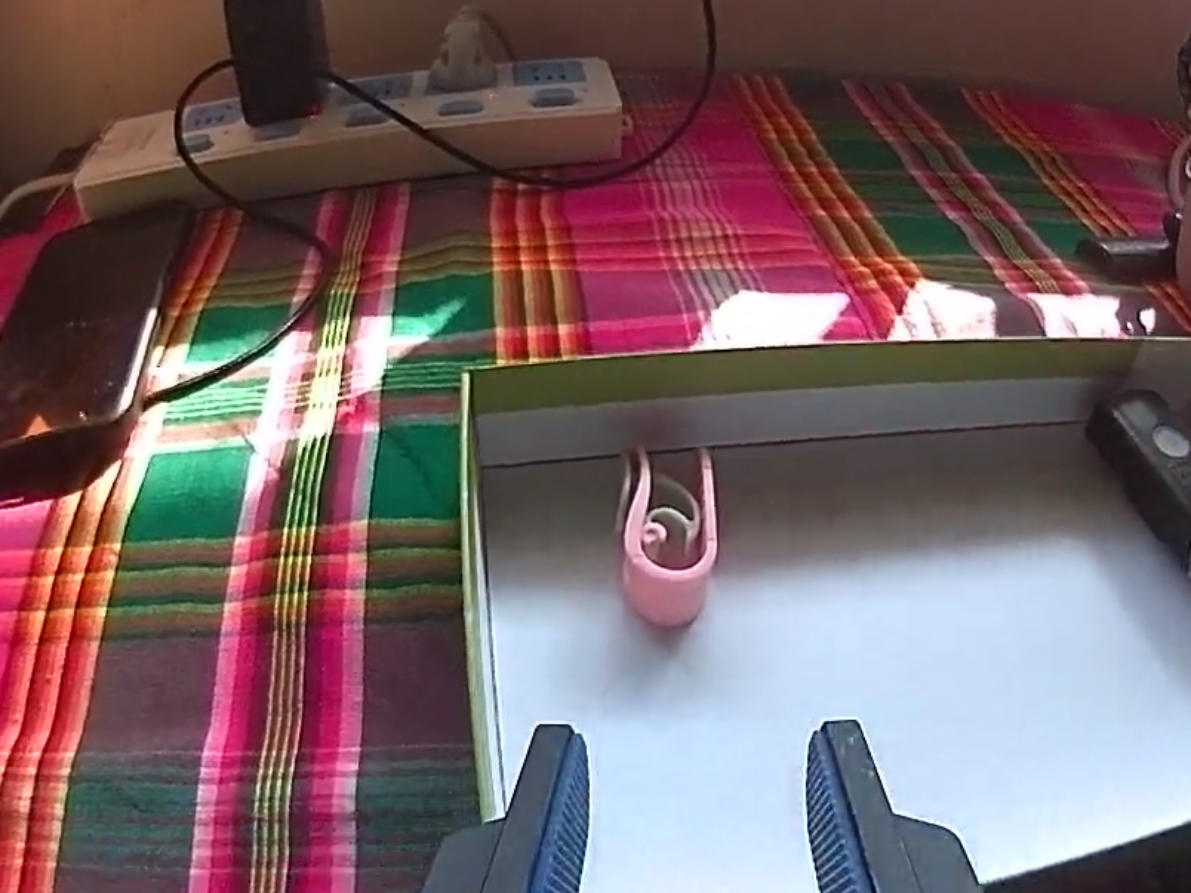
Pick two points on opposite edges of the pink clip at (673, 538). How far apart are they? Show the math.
Actual size ≈ 2.3 cm
Endpoints: (622, 538), (714, 538)
Size in pixels = 714 - 622 = 92 px
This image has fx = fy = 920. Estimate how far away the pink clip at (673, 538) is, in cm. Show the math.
Depth = focal length × actual size / size in pixels = 920 × 2.3 / 92 = 23.0 cm
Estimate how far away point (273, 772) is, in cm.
18.4
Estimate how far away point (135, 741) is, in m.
0.185
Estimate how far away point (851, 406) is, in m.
0.255
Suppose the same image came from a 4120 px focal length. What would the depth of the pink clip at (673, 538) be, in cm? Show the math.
Depth = focal length × actual size / size in pixels = 4120 × 2.3 / 92 = 103.0 cm
